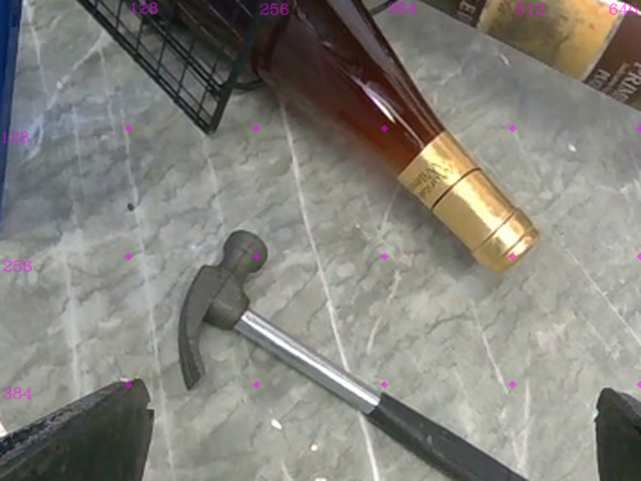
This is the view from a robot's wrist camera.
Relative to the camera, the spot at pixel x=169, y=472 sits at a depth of 11 in.
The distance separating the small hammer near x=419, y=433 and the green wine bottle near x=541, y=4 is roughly 8 in.
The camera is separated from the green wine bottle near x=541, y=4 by 14 in.
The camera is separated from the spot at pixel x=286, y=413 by 12 in.
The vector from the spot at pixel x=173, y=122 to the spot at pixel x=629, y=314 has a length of 10 in.
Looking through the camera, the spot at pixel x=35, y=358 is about 11 in away.
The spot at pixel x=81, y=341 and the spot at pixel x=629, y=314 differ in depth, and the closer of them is the spot at pixel x=81, y=341.
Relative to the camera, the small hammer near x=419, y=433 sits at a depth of 12 in.
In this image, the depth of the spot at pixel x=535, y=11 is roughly 14 in.
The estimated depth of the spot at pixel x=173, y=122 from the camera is 14 in.
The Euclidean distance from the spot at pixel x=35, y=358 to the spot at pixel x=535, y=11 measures 10 in.
